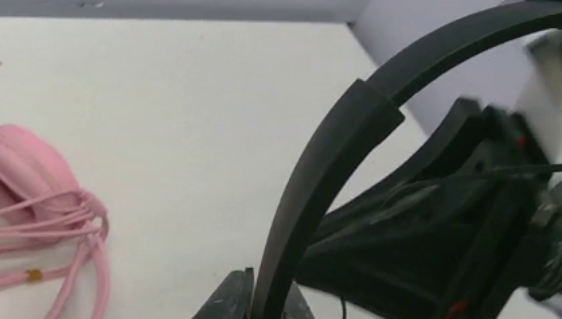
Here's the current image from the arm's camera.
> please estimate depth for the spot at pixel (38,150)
46.1 centimeters.
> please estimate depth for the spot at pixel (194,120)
70.5 centimeters.
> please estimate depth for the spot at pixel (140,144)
64.5 centimeters.
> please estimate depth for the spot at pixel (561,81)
22.3 centimeters.
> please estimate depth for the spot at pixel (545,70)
22.4 centimeters.
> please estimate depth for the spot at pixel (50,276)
49.8 centimeters.
